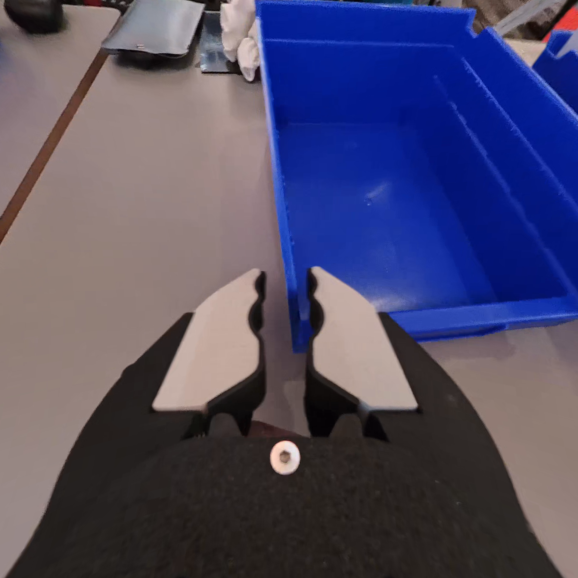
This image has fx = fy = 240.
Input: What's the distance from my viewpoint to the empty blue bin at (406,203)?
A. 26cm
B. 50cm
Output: A
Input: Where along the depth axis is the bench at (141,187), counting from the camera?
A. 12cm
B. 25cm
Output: B
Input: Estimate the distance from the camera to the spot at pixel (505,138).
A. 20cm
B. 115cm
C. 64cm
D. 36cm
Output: A
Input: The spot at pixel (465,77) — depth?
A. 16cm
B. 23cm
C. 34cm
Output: B
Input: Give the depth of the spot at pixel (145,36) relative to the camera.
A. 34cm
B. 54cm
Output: A
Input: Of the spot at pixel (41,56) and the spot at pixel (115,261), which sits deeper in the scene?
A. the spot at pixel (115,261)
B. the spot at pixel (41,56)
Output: B
